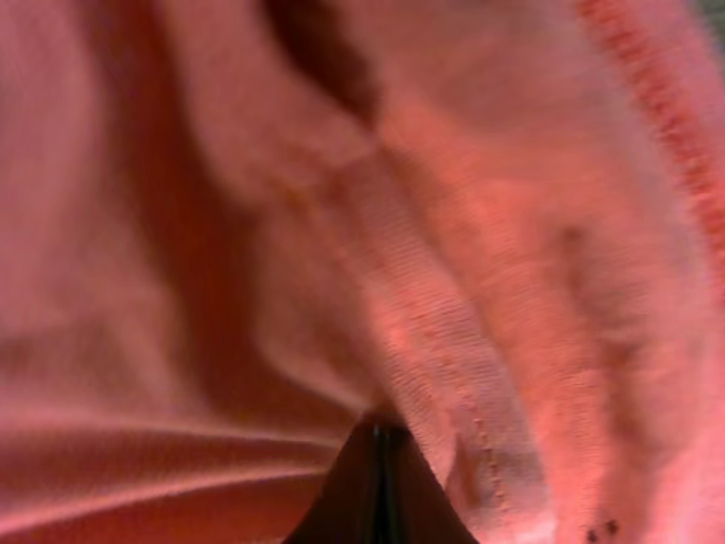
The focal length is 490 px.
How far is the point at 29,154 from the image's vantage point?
0.079 m

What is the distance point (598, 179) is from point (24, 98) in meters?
0.091

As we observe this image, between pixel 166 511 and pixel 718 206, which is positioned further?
pixel 166 511

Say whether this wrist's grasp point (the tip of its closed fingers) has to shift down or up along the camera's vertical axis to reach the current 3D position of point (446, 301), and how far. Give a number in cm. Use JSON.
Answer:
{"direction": "up", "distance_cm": 2.9}

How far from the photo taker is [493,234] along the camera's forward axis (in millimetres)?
82

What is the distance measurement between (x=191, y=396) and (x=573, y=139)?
0.262 ft

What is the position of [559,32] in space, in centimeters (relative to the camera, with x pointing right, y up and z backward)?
(2.9, 3.5, -6.9)

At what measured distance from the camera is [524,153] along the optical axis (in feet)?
0.251

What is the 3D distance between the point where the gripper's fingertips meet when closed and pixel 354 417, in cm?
0.9

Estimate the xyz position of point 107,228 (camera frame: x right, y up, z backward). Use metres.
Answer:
(-0.042, 0.007, -0.083)

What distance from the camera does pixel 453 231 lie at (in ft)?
0.272

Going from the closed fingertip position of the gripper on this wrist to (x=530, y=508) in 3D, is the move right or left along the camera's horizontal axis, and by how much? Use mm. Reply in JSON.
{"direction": "right", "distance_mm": 31}

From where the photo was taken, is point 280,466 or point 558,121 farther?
point 280,466

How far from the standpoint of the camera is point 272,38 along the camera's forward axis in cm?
7.2

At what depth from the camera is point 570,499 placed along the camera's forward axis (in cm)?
9.9

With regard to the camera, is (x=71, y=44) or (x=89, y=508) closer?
(x=71, y=44)

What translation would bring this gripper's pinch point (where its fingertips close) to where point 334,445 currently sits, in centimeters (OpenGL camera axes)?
(-0.8, 0.1, 0.0)

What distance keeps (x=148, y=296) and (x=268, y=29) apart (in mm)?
48

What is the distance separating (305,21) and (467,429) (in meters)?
0.075

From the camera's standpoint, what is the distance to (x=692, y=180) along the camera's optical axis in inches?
2.99

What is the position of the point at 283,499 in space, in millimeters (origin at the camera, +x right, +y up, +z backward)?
(-16, -47, -101)

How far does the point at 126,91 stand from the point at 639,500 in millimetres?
121

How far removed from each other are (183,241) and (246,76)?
0.029m

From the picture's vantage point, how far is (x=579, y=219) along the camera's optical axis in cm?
8.0

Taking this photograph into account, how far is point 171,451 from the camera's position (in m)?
0.097
